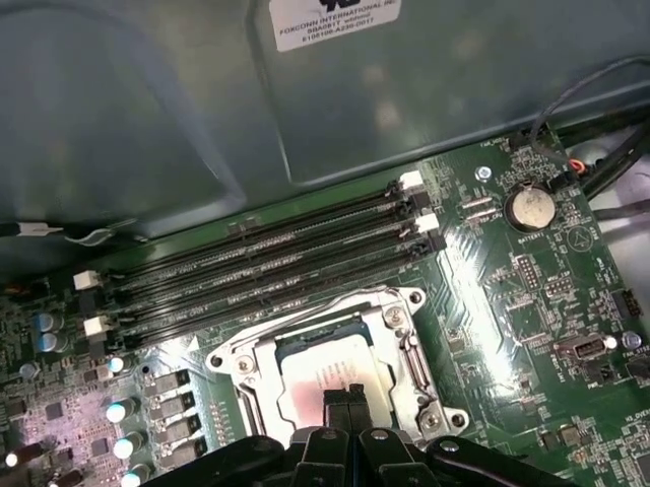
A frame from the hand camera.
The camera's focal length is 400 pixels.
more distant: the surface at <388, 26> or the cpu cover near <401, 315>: the cpu cover near <401, 315>
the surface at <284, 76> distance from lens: 4 inches
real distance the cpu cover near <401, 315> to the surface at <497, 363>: 2 inches
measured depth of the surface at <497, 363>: 7 inches
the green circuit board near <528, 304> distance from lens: 7 inches
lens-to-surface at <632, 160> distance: 8 inches
